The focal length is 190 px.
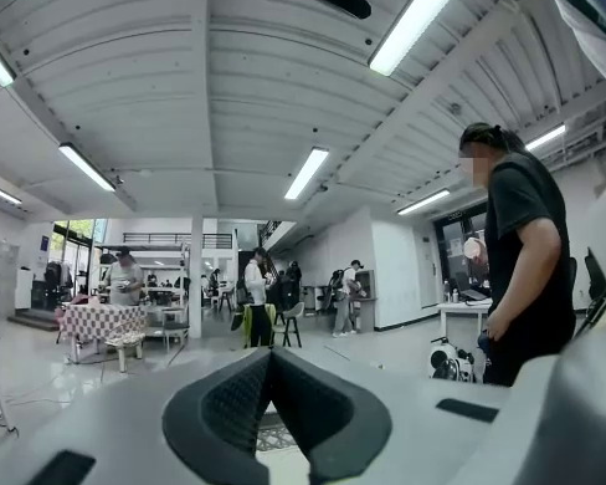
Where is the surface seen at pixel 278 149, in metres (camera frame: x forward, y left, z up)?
(2.539, 0.314, 1.333)

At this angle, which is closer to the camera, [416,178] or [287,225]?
[416,178]

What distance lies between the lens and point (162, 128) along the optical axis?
1713 mm

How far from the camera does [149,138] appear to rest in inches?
70.08

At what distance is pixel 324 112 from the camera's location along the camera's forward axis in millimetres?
1975

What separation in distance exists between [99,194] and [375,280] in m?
6.058

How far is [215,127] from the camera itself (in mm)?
1944

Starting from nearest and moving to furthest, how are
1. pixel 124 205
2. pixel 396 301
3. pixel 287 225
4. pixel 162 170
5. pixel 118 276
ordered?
pixel 118 276, pixel 162 170, pixel 124 205, pixel 396 301, pixel 287 225

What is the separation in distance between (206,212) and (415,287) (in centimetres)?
530.8

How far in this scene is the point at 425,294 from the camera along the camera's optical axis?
447.8cm

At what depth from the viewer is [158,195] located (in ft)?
10.087

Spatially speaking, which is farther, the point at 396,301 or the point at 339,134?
the point at 396,301

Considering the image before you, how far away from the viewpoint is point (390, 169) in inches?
123.94

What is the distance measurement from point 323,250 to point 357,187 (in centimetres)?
239.6

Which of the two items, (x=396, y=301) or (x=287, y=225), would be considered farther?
(x=287, y=225)

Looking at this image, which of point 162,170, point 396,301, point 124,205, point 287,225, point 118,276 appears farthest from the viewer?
point 287,225

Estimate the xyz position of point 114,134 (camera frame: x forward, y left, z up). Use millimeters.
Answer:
(1493, 2309, 1475)

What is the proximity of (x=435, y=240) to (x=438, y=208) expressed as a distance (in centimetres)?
103.2

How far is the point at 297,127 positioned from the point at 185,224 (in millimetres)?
5214

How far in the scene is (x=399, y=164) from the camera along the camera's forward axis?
118.48 inches

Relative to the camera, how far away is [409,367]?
1.955 metres

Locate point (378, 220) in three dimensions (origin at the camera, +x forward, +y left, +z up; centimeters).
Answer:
(428.3, -173.7, 51.0)

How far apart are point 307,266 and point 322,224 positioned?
1.532 m
